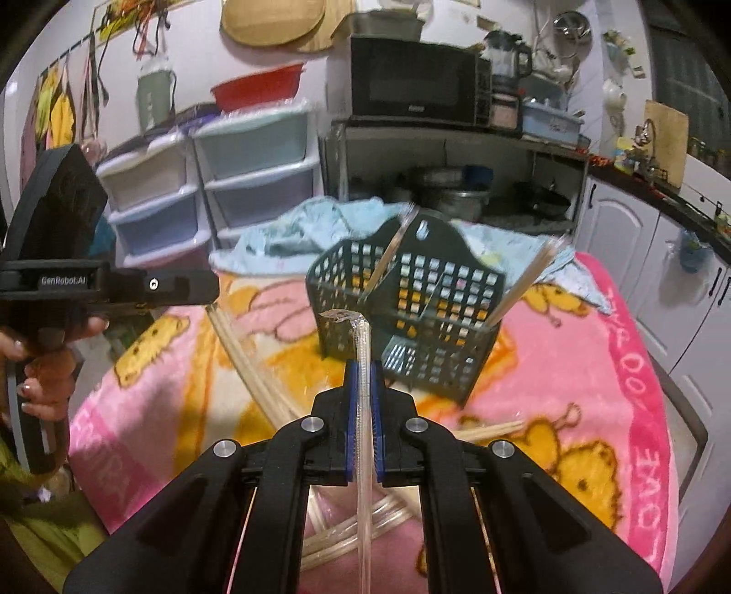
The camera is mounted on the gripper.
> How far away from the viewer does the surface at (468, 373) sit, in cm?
It's 24 centimetres away.
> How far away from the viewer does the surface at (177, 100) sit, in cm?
It's 67 centimetres away.
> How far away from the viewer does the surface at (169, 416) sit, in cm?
It's 25 centimetres away.
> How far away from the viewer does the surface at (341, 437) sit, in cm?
It's 8 centimetres away.
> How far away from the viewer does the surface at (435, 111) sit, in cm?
It's 66 centimetres away.
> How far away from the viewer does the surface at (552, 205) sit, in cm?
It's 102 centimetres away.
